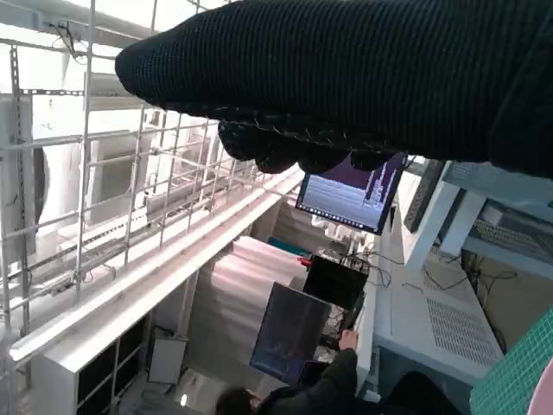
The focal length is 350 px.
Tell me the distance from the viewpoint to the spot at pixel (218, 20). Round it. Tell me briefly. About 0.07 meters.
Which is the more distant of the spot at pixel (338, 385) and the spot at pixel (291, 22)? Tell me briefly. I think the spot at pixel (338, 385).
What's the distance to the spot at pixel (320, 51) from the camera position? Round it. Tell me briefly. Around 0.06 meters.
